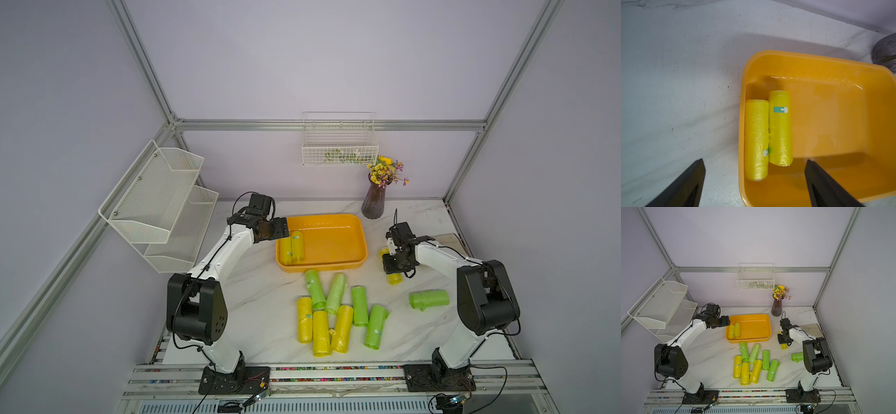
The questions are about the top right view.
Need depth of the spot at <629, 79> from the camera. About 21.4 cm
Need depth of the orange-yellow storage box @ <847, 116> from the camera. About 29.4 cm
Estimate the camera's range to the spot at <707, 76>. About 24.0 cm
